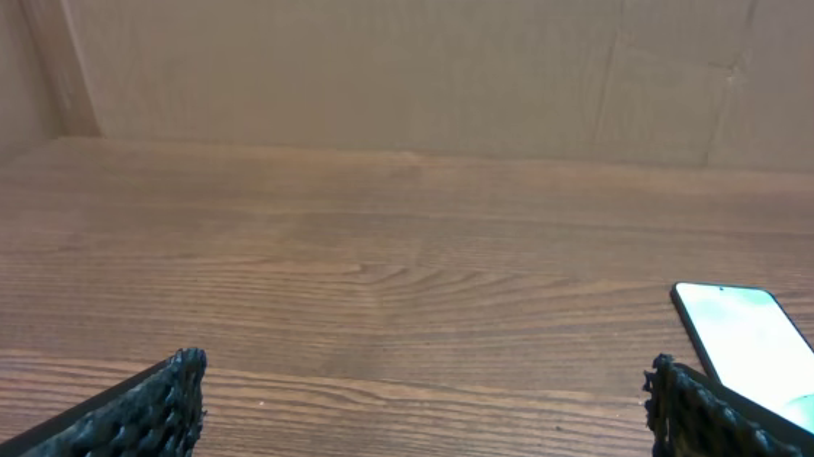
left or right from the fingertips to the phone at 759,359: right
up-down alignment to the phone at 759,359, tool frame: down by 5.9 inches
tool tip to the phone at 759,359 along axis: 6.6 inches
